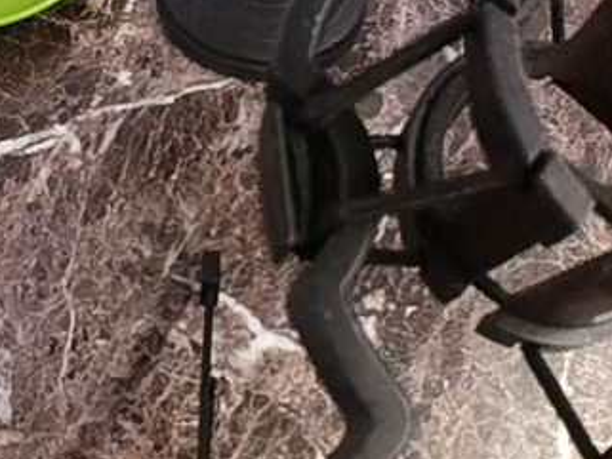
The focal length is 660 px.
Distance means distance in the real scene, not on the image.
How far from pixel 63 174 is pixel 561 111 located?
25.4 cm

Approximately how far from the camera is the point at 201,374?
0.827 feet

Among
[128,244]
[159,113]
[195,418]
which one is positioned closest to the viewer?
[195,418]

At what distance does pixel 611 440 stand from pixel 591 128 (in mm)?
162

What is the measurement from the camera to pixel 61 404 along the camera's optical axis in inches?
9.43

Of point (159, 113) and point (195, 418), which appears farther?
point (159, 113)

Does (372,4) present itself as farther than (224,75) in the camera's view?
Yes

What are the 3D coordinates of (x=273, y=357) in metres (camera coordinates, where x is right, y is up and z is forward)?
(-0.013, -0.052, 0.261)

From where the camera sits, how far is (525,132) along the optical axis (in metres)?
0.073

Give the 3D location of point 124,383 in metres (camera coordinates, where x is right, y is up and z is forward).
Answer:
(-0.070, -0.062, 0.248)

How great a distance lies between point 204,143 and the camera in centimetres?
29.0

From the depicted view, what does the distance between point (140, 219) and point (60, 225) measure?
0.114ft

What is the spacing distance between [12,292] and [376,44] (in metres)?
0.212

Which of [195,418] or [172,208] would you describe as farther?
[172,208]

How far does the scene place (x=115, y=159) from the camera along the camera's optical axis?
280mm

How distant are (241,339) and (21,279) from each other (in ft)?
0.310

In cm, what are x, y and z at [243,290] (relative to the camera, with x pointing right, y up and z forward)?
(-2.6, -2.5, 26.9)

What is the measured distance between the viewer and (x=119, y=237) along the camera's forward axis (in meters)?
0.268

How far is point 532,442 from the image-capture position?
0.870ft

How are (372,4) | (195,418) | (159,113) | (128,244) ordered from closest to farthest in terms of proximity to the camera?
(195,418) → (128,244) → (159,113) → (372,4)

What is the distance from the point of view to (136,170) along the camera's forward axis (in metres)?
0.280

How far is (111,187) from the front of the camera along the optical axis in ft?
0.903

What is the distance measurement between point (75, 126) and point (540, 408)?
9.58 inches
